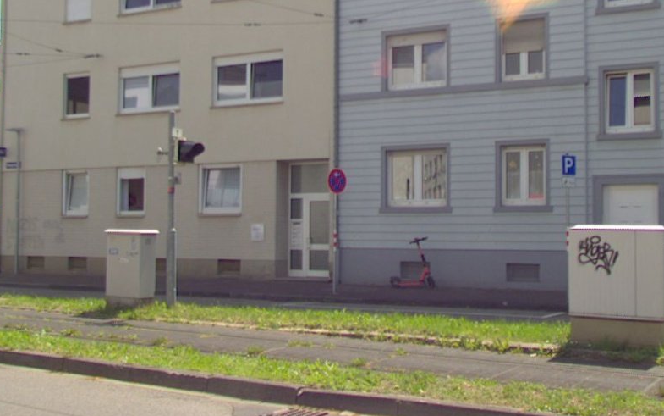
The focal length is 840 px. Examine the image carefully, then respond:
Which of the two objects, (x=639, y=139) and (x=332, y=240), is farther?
(x=332, y=240)

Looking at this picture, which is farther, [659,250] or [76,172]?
[76,172]

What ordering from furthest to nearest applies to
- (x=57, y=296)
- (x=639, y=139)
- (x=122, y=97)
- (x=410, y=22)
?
(x=122, y=97) → (x=410, y=22) → (x=639, y=139) → (x=57, y=296)

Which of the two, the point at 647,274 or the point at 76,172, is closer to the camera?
the point at 647,274

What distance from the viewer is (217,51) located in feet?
79.8

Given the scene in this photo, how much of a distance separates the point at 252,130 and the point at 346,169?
4506 millimetres

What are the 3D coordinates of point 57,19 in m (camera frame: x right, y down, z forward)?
(-8.74, -5.85, 26.80)

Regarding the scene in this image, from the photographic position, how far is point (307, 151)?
23.4 meters

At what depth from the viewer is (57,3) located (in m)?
26.8

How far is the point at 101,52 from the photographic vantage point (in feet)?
85.4

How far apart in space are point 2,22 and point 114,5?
191 inches

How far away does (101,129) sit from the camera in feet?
84.9

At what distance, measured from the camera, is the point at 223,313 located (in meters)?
11.9

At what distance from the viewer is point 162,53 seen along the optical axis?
82.0ft

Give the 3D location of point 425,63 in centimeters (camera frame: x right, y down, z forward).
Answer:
(237, -355, 2123)

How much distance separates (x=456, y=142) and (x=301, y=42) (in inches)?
205

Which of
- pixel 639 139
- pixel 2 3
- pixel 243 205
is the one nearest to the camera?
pixel 639 139

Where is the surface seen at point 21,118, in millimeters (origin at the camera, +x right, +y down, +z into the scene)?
(-10129, -2832, 27438)

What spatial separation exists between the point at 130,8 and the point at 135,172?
5262 mm

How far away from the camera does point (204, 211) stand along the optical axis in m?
24.1

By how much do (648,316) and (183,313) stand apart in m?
6.06

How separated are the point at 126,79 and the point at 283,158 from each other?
6.01 meters

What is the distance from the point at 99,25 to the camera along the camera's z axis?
26.0 m
